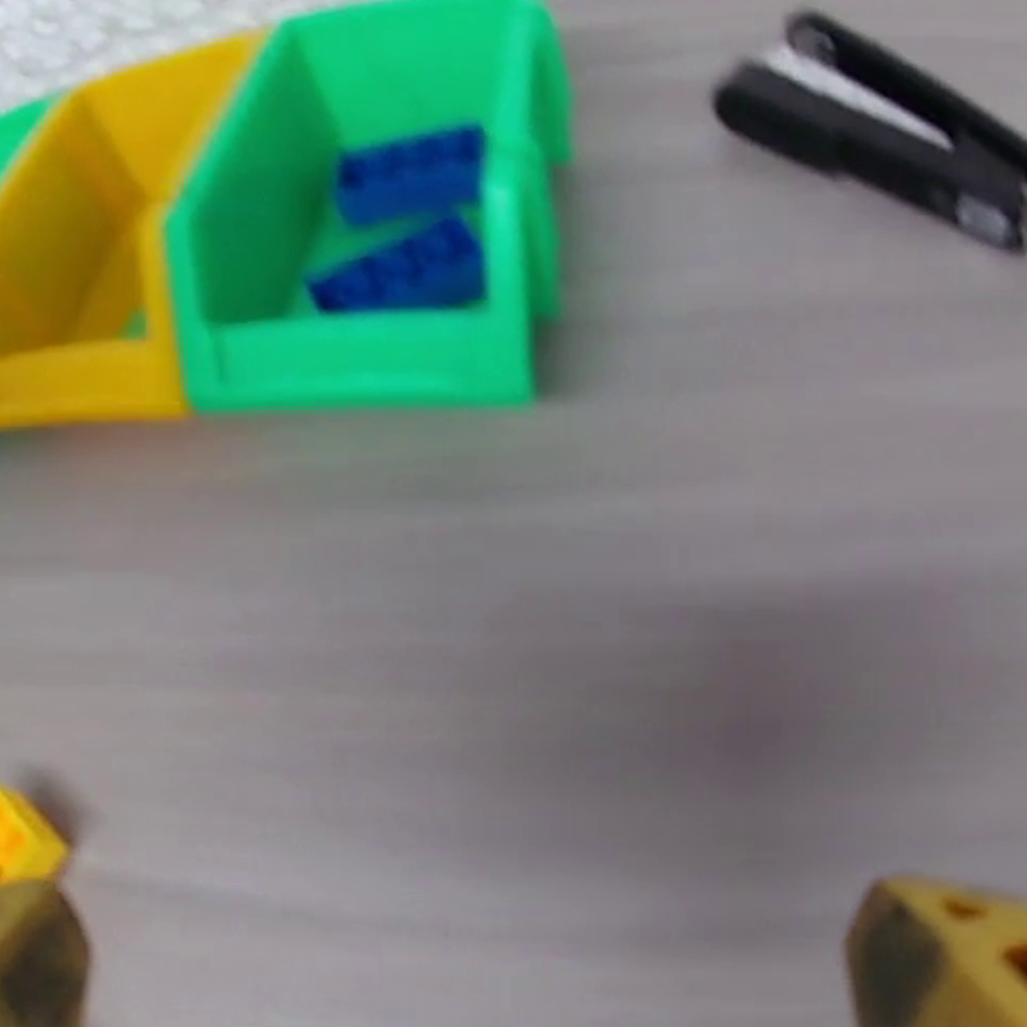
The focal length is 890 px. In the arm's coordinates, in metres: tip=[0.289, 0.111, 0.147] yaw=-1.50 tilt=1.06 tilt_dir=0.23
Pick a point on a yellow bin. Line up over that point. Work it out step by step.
Yellow bin: at (51, 286)
Where the gripper would land: (632, 975)
Offset right in the picture ~ -0.230 m
Offset up in the picture ~ 0.274 m
Picture right, in the arm's axes = (cos(yaw), sin(yaw)) = (cos(-1.50), sin(-1.50)) = (0.071, -0.997)
Picture up, in the arm's axes = (-sin(yaw), cos(yaw)) = (0.997, 0.071)
Move = offset right * picture right + offset up * picture up = -0.230 * (0.071, -0.997) + 0.274 * (0.997, 0.071) = (0.257, 0.249) m
Goal = tip + move = (0.289, 0.111) + (0.257, 0.249) = (0.546, 0.360) m
Distance to move = sqrt(0.257**2 + 0.249**2) = 0.358 m
Lined up already (within 0.02 m)? 0.358 >= 0.02, so no
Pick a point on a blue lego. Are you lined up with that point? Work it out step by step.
Blue lego: at (411, 174)
Where the gripper would land: (632, 975)
Offset right in the picture ~ -0.058 m
Offset up in the picture ~ 0.288 m
Picture right, in the arm's axes = (cos(yaw), sin(yaw)) = (cos(-1.50), sin(-1.50)) = (0.071, -0.997)
Picture up, in the arm's axes = (-sin(yaw), cos(yaw)) = (0.997, 0.071)
Move = offset right * picture right + offset up * picture up = -0.058 * (0.071, -0.997) + 0.288 * (0.997, 0.071) = (0.283, 0.078) m
Goal = tip + move = (0.289, 0.111) + (0.283, 0.078) = (0.572, 0.189) m
Distance to move = sqrt(0.283**2 + 0.078**2) = 0.294 m
Lined up (within 0.02 m)? 0.294 >= 0.02, so no
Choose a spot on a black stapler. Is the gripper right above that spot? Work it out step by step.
Black stapler: at (968, 170)
Where the gripper would land: (632, 975)
Offset right in the picture ~ 0.158 m
Offset up in the picture ~ 0.243 m
Picture right, in the arm's axes = (cos(yaw), sin(yaw)) = (cos(-1.50), sin(-1.50)) = (0.071, -0.997)
Picture up, in the arm's axes = (-sin(yaw), cos(yaw)) = (0.997, 0.071)
Move = offset right * picture right + offset up * picture up = 0.158 * (0.071, -0.997) + 0.243 * (0.997, 0.071) = (0.253, -0.140) m
Goal = tip + move = (0.289, 0.111) + (0.253, -0.140) = (0.542, -0.029) m
Distance to move = sqrt(0.253**2 + (-0.140)**2) = 0.289 m
Lined up (within 0.02 m)? 0.289 >= 0.02, so no
